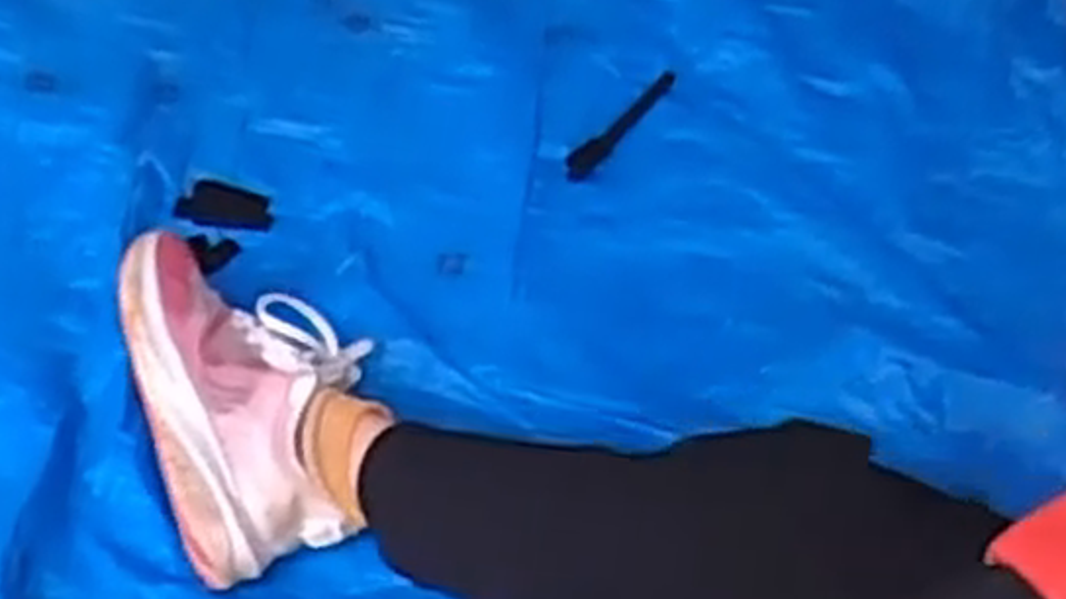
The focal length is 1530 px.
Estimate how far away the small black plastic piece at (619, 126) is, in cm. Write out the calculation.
Edge pixels: (672, 71), (567, 180)
Actual size ≈ 11.3 cm
Size in the image = sqrt((672 - 567)^2 + (180 - 71)^2) = 151 px
Distance = focal length * actual size / size in the image = 1530 * 11.3 / 151 = 114.5 cm
